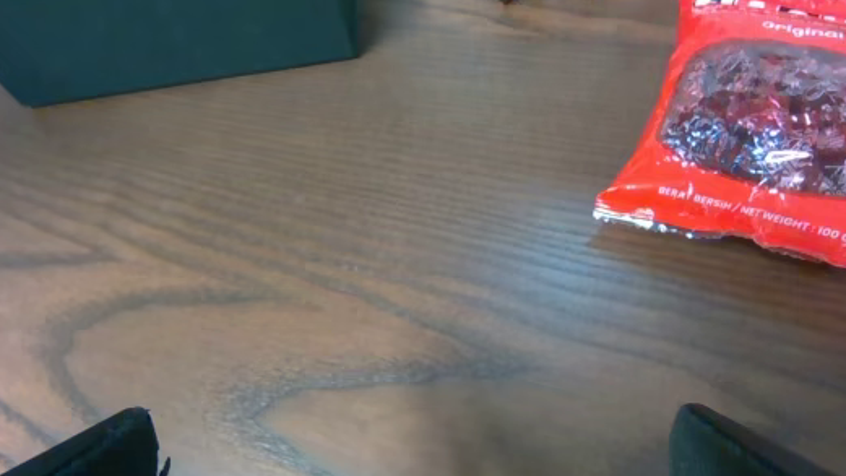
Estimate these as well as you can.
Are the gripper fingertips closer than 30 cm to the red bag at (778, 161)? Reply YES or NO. YES
